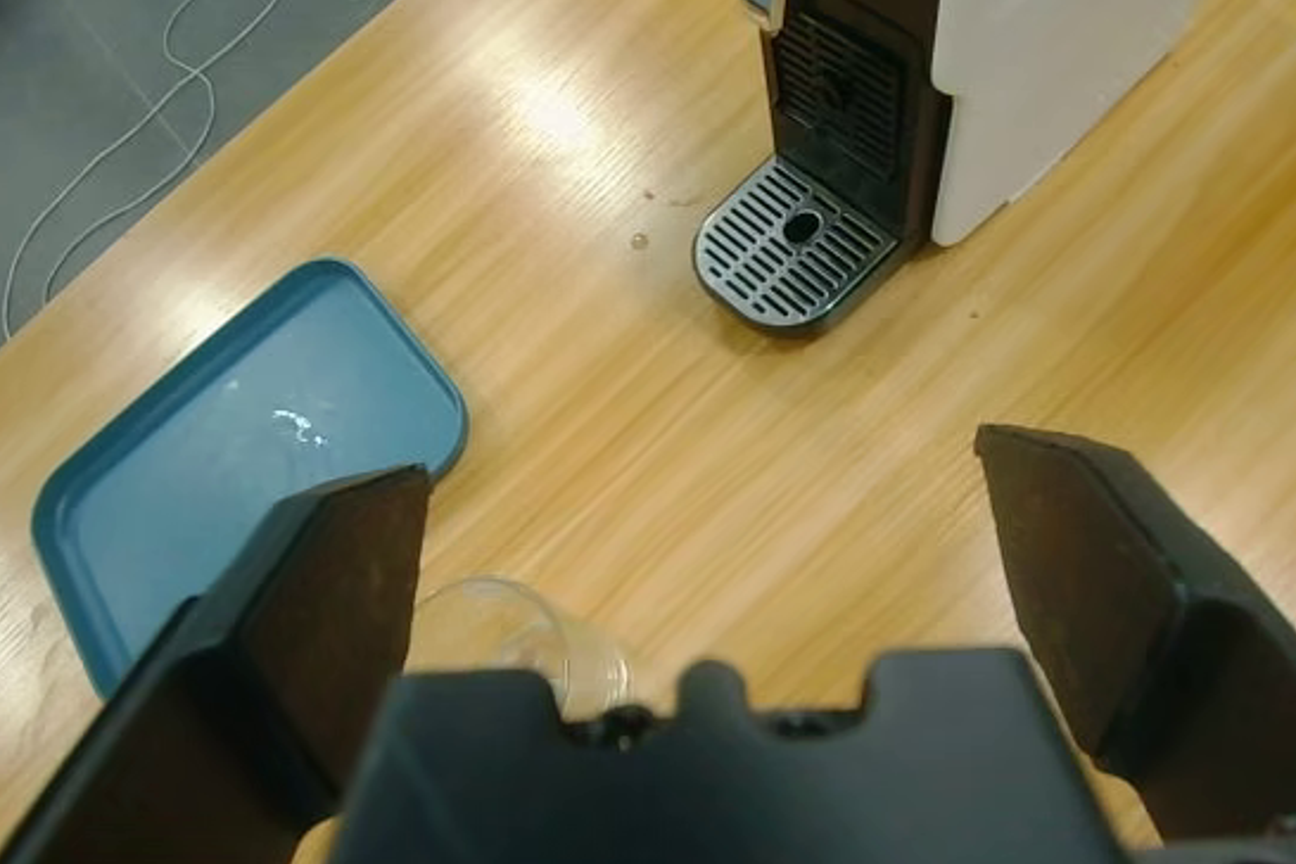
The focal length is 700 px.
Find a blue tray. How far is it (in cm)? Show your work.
Pixel: (314, 388)
Edge pixels: (51, 581), (417, 339)
Apparent span = √((417 − 51)² + (581 − 339)²) = 439 px
True span ≈ 24.5 cm
Depth = focal length × true span / apparent span = 700 × 24.5 / 439 = 39.1 cm
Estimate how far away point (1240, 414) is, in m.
0.303
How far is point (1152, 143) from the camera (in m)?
0.346
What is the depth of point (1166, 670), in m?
0.078
